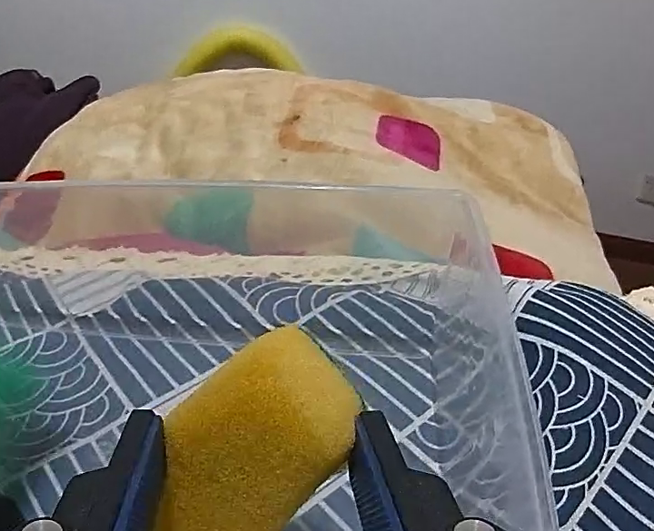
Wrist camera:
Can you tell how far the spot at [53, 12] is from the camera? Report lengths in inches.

52.4in

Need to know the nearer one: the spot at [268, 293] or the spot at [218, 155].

the spot at [268, 293]

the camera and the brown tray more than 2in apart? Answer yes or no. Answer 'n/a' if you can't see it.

n/a

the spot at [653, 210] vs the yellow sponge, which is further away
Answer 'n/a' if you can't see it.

the spot at [653, 210]

